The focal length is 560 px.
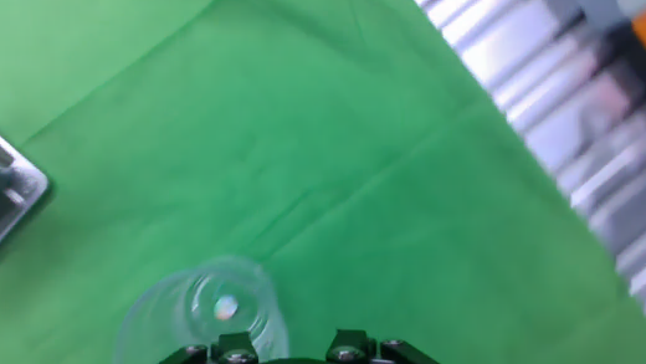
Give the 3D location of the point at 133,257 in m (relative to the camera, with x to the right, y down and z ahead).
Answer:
(-0.143, 0.057, 0.418)

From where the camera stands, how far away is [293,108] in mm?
426

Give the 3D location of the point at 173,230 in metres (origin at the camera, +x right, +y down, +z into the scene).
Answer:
(-0.113, 0.037, 0.420)

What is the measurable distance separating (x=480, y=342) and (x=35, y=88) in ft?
1.266

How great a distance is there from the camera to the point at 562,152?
441 millimetres

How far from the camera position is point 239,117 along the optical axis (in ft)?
1.391

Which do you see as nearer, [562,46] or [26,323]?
[26,323]

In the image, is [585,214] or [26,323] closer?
[26,323]

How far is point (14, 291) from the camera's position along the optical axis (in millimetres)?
412

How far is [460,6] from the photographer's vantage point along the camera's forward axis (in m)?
0.437

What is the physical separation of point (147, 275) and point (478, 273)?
0.251m

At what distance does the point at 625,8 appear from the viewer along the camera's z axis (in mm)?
400

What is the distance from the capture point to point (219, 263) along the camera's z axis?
422 millimetres

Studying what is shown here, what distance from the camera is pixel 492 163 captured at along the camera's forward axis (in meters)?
0.432

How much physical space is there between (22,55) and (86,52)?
0.154ft

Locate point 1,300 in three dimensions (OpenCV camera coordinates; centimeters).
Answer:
(-23.9, 8.8, 41.2)

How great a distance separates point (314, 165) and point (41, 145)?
206mm

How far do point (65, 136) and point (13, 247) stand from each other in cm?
9.2

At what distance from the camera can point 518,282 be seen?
0.433 metres

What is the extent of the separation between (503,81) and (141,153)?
0.926ft
